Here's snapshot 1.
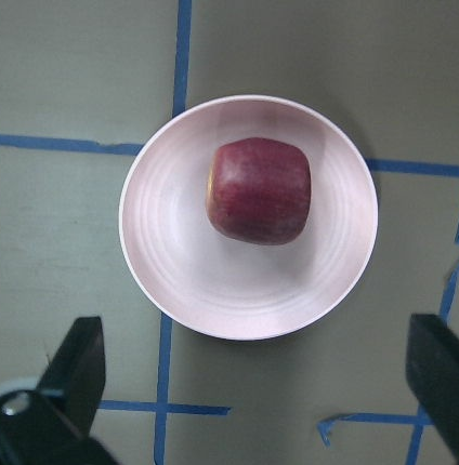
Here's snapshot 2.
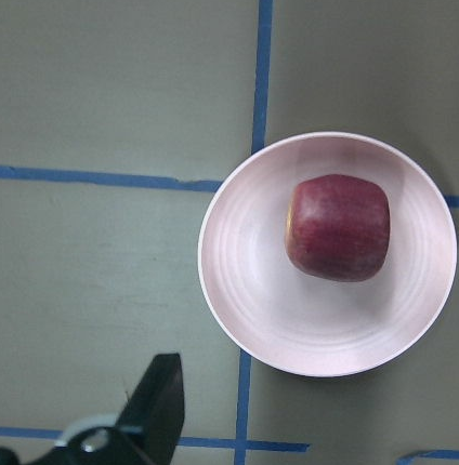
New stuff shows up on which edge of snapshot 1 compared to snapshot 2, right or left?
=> right
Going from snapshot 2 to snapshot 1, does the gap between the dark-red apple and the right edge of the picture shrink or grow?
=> grow
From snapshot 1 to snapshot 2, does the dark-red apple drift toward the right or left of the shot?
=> right
